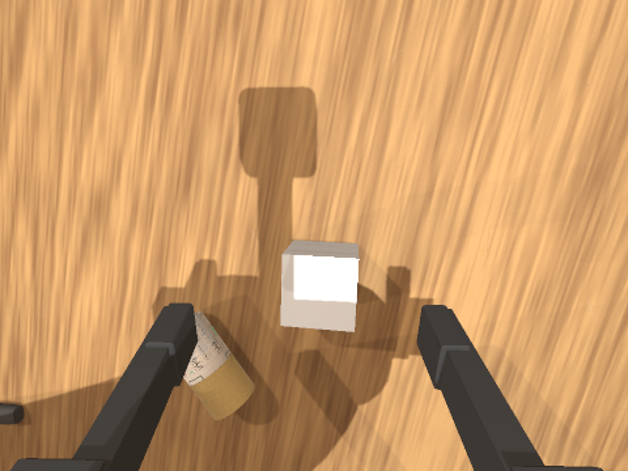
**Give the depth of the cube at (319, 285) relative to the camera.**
16.4cm

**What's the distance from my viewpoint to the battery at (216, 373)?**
18.7cm

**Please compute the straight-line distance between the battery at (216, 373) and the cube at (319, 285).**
7.3cm

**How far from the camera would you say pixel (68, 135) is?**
19.7cm

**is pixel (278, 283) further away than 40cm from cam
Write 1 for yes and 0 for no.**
0

